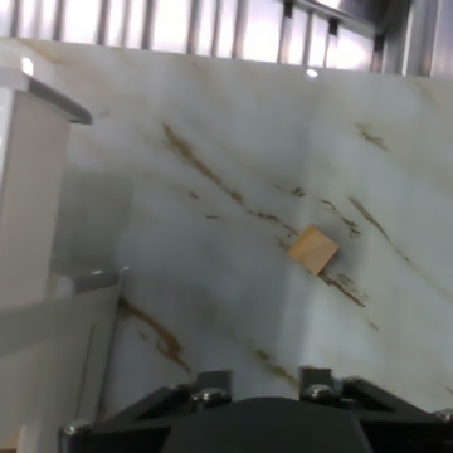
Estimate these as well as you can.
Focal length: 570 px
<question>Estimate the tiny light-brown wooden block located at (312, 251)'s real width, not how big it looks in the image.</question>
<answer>1.1 in</answer>
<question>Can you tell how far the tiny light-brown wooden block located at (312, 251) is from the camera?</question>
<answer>17.5 in</answer>
